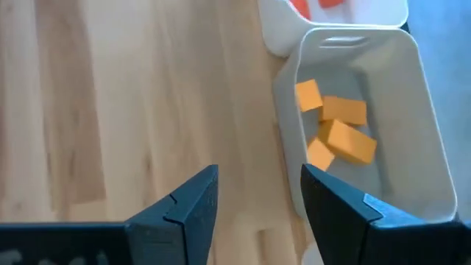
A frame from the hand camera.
Side of the orange-yellow bar block at <350, 144> with respect to the end effector: left or right?
right
How far forward until the jaws are level with the orange-yellow bar block at <350, 144>, in m? No need to be exact. Leave out the unit.
0.15
